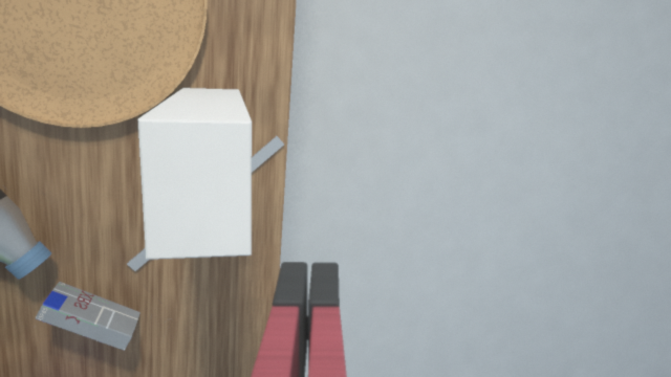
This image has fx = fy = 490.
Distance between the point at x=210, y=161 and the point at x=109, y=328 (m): 0.27
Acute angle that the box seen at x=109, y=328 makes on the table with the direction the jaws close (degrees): 30
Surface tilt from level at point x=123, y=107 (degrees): 23
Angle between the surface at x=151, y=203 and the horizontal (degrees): 0
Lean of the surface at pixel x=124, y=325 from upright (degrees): 0
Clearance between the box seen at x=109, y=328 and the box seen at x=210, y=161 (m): 0.15
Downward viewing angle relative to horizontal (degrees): 71
